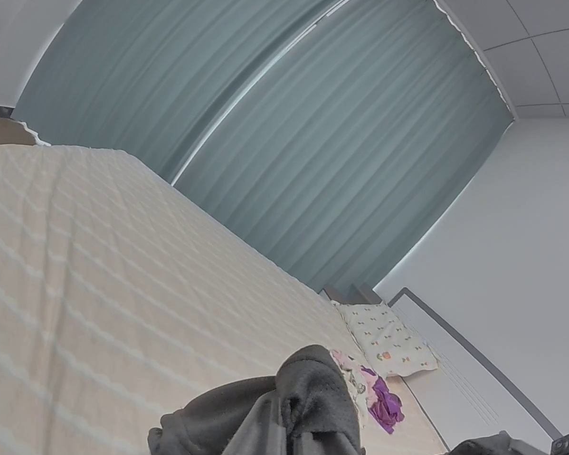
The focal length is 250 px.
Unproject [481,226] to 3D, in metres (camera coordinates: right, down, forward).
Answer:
(1.436, -0.056, 1.512)

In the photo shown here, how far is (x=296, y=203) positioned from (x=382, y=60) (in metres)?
1.270

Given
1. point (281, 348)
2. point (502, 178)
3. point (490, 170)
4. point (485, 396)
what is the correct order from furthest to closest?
point (490, 170)
point (502, 178)
point (485, 396)
point (281, 348)

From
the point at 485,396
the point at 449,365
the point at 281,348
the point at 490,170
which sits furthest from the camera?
the point at 490,170

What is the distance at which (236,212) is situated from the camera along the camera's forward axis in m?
1.746

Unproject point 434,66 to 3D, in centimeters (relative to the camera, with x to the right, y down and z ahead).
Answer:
(119.4, -136.0, 166.6)

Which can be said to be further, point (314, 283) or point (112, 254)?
point (314, 283)

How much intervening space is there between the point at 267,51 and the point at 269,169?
81.6cm

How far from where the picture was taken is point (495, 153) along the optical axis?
182.8 centimetres

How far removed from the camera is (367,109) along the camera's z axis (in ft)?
5.555

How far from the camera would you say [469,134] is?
1817 mm

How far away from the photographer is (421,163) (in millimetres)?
1833

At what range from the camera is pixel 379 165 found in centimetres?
179.7

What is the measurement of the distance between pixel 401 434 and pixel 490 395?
21.41 inches

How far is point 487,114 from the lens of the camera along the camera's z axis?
5.879 ft

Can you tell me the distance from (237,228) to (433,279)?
1.472m

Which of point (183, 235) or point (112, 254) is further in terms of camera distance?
point (183, 235)

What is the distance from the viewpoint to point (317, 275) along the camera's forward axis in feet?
6.428

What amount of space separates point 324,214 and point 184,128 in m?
1.150

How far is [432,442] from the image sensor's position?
0.730m

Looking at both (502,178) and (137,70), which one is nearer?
(137,70)

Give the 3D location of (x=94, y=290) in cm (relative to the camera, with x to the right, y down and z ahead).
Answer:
(-35.2, 10.4, 37.7)

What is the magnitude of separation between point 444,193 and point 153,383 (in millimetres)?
2330
